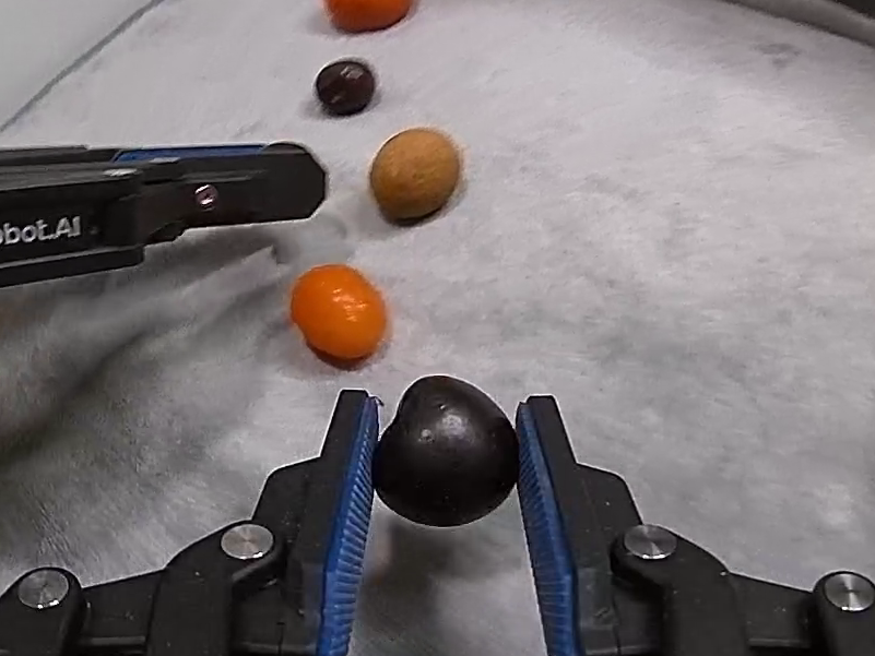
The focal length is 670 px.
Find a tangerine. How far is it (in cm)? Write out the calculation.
Position in the image: (339, 315)
Edge pixels: (310, 269), (367, 355)
Size in pixels = sqrt((367 - 310)**2 + (355 - 269)**2) = 103 px
Real size ~ 2.8 cm
Depth = focal length * real size / size in pixels = 670 * 2.8 / 103 = 18.2 cm
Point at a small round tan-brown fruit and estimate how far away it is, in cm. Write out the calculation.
Position in the image: (418, 167)
Edge pixels: (374, 194), (459, 151)
Size in pixels = sqrt((459 - 374)**2 + (194 - 151)**2) = 95 px
Real size ~ 2.9 cm
Depth = focal length * real size / size in pixels = 670 * 2.9 / 95 = 20.5 cm
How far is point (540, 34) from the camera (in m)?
0.265
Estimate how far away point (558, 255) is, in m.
0.191
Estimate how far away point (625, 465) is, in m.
0.147
